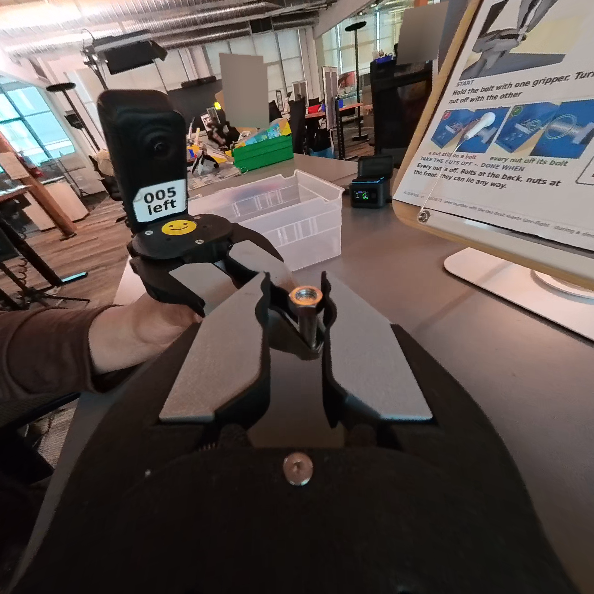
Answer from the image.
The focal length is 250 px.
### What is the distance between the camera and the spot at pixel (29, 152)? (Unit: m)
4.825

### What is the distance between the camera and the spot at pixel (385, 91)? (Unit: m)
1.242

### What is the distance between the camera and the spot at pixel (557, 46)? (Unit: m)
0.182

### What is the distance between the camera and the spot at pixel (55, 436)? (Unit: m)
1.171

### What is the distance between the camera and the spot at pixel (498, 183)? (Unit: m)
0.209

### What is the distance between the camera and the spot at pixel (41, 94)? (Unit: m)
4.771

